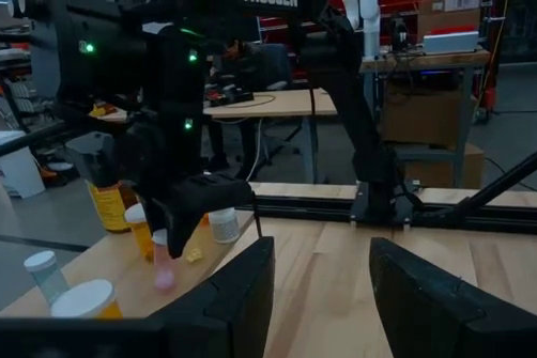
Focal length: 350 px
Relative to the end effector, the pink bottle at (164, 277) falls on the left.
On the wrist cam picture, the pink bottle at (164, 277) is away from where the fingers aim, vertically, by 15.8 cm down.
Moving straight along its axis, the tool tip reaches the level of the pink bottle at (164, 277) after 22.9 cm.
